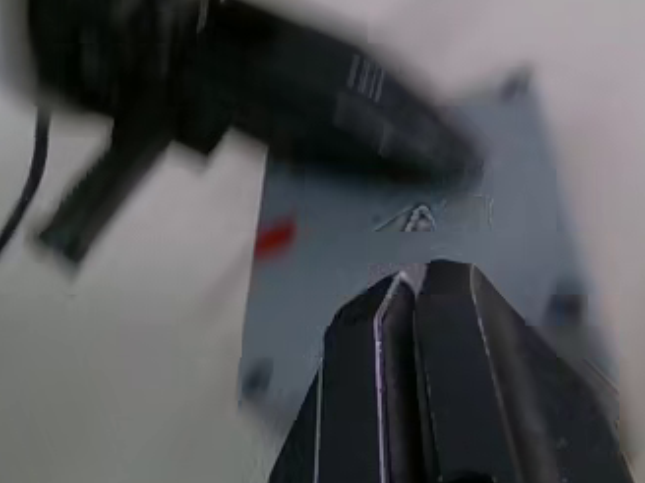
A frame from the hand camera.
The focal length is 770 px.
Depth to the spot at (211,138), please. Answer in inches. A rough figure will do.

approximately 7 inches

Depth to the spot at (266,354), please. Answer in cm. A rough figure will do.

approximately 14 centimetres

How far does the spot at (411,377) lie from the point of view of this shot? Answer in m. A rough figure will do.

approximately 0.07 metres

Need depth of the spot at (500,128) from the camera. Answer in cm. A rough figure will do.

approximately 17 centimetres

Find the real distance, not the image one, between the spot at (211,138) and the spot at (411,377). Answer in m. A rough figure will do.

approximately 0.13 metres

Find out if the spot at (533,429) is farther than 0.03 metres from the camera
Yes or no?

yes

